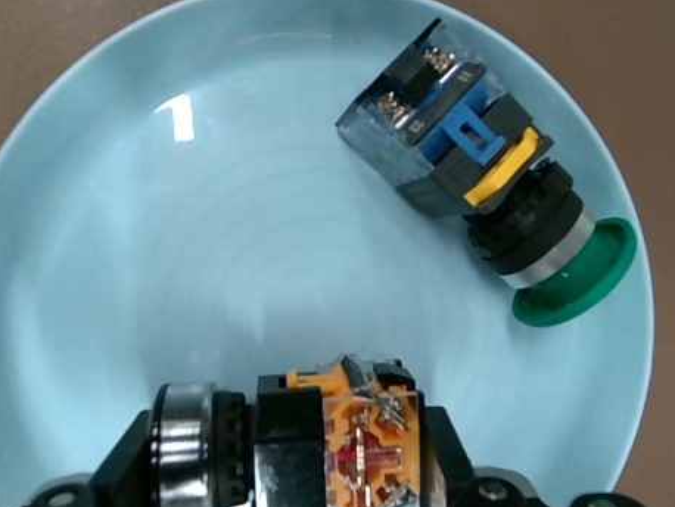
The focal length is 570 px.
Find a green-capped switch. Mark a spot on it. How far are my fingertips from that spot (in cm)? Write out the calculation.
Where the fingertips would meet: at (294, 431), depth ≈ 16.4 cm
Green-capped switch: at (482, 173), depth ≈ 13.8 cm
Forward = object depth - fingertip depth = 13.8 - 16.4 = -2.6 cm
Right of the fingertips ≈ 4.7 cm
Down from the fingertips ≈ -7.3 cm
Distance = √(forward² + right² + down²) = √((-2.6)² + 4.7² + (-7.3)²) = 9.1 cm
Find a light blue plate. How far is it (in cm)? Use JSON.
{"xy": [151, 224], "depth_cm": 16.0}
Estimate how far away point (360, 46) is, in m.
0.164
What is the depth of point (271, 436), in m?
0.135
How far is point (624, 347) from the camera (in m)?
0.163
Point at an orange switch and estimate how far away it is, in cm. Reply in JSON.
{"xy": [335, 456], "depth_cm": 13.9}
